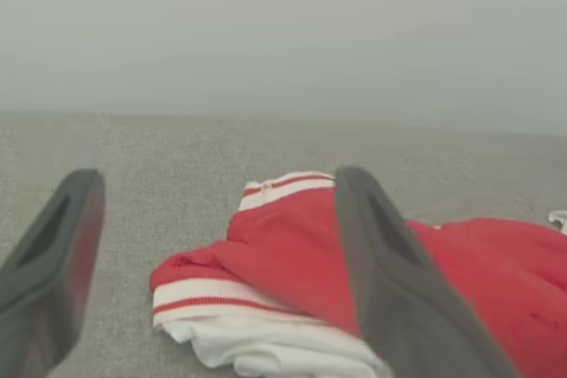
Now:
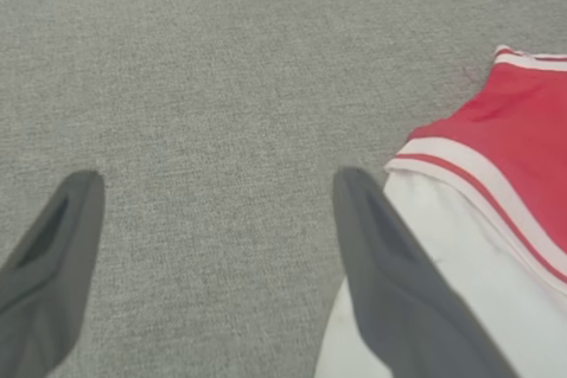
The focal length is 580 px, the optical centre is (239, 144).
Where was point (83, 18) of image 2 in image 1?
out of view
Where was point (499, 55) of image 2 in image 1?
hidden
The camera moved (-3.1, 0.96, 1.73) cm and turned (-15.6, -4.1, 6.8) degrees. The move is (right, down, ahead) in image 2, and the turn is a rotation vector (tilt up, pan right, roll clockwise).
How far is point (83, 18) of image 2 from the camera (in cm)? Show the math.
Match in image 1: out of view, so can't triangulate
Depth by eye ≈ 30.8 cm
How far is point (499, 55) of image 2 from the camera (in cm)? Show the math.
Match in image 1: hidden, so can't triangulate
Depth by eye ≈ 26.0 cm
